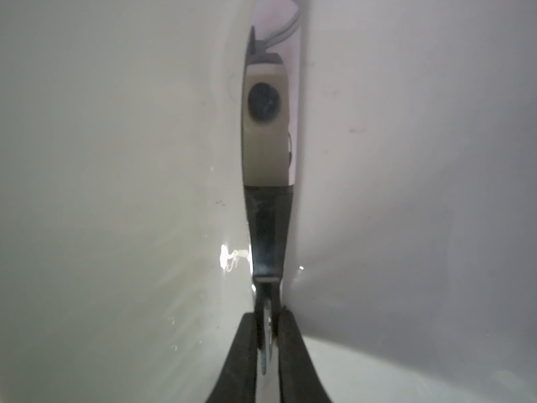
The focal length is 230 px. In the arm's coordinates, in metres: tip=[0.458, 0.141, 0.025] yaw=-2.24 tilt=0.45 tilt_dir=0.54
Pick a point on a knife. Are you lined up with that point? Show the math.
Knife: at (266, 235)
Going straight down, the gripper lands at: (262, 323)
Offset right in the image ≈ 0.002 m
Offset up in the image ≈ 0.039 m
Image right, in the arm's axes = (cos(yaw), sin(yaw)) = (cos(-2.24), sin(-2.24)) = (-0.620, -0.784)
Image up, in the arm's axes = (-sin(yaw), cos(yaw)) = (0.784, -0.620)
Move = offset right × image right + offset up × image up = 0.002 × (-0.620, -0.784) + 0.039 × (0.784, -0.620) = (0.029, -0.026) m
New position = tip + move = (0.458, 0.141) + (0.029, -0.026) = (0.487, 0.115) m
Distance to move = √(0.029² + (-0.026)²) = 0.039 m
Lined up (within 0.02 m)? 0.039 ≥ 0.02, so no
